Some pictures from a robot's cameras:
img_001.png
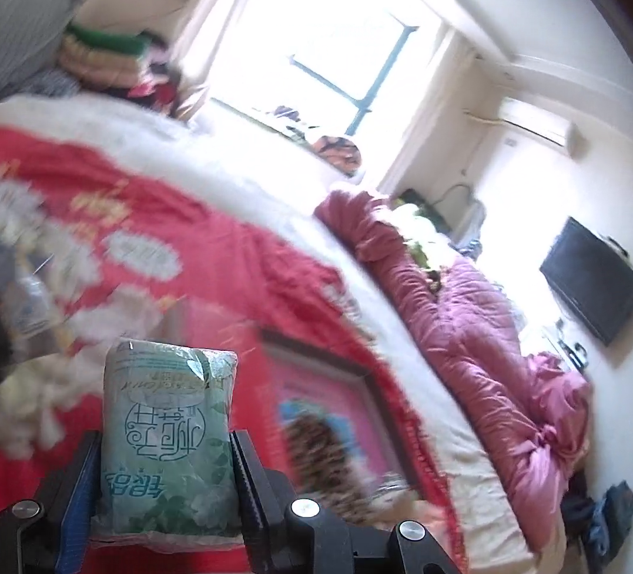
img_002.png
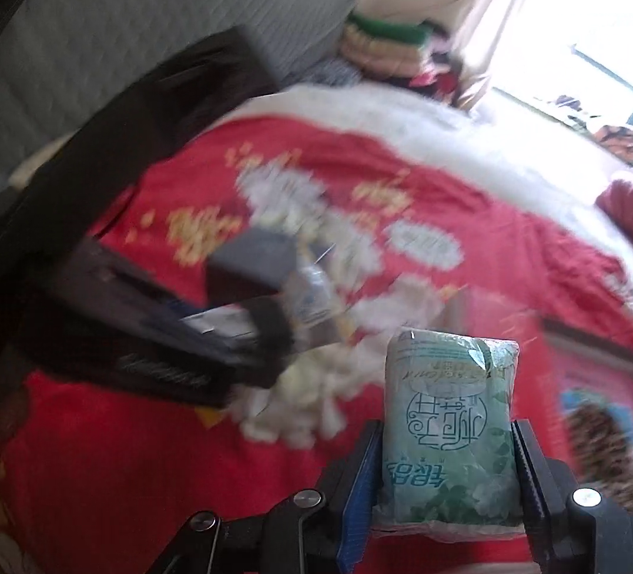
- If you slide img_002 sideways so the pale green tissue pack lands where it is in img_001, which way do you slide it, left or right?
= left
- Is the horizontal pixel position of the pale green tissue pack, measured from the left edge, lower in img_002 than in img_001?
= no
